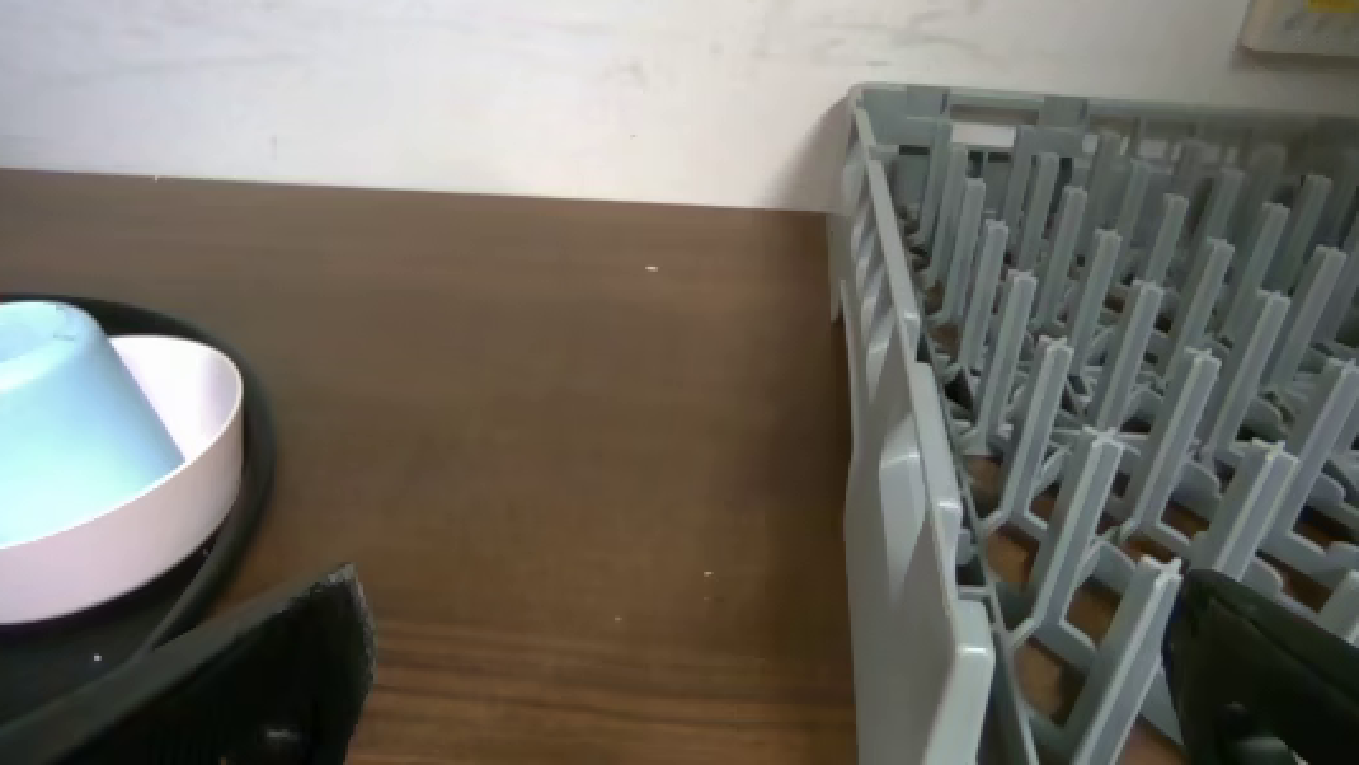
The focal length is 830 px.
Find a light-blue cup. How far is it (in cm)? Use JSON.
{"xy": [62, 443], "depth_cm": 26.5}
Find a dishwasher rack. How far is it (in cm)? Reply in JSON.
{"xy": [1139, 336], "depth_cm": 36.6}
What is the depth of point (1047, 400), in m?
0.30
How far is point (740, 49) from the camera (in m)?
0.56
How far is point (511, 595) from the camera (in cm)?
30.3
